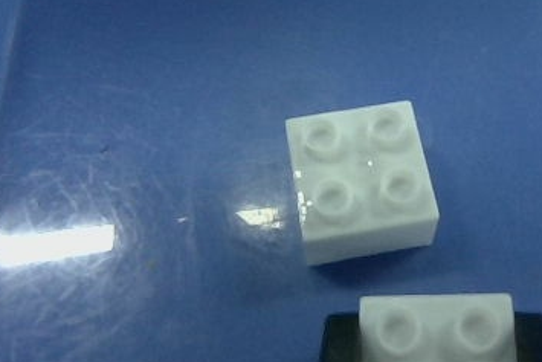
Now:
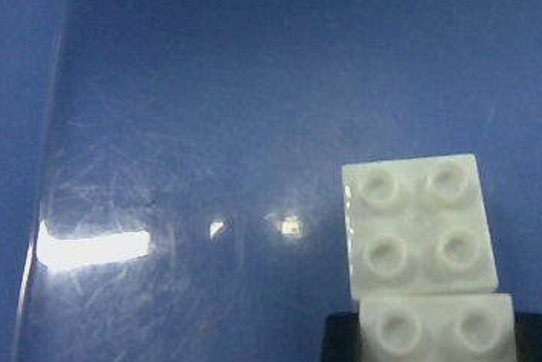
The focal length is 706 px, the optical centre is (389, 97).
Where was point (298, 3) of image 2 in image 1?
out of view
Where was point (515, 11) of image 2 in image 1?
out of view
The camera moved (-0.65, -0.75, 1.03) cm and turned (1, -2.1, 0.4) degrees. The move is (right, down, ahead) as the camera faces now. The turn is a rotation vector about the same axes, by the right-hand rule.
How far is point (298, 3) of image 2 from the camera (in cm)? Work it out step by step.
Same point in image 1: out of view, so can't triangulate
Depth ~ 21.5 cm
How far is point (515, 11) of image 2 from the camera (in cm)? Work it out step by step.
Same point in image 1: out of view, so can't triangulate
Depth ~ 21.5 cm
